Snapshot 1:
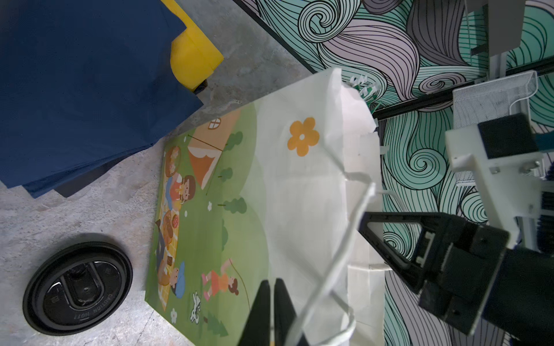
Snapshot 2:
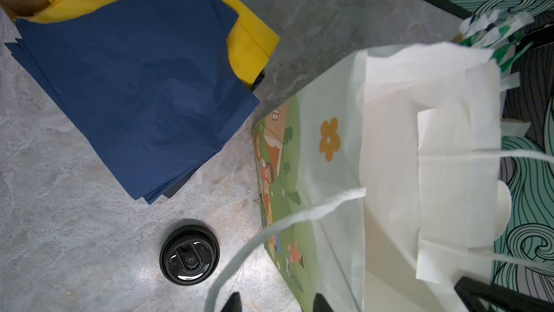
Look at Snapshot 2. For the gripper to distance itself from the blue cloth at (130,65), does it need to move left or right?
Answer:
Right
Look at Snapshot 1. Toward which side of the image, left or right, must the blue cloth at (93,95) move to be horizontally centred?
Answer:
Right
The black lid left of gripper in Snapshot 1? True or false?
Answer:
True
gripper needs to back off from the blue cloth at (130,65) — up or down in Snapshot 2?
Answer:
Down
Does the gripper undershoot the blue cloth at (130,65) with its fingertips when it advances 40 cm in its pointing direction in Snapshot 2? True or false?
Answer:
False
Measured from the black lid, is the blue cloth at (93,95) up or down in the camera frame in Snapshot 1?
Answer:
Up
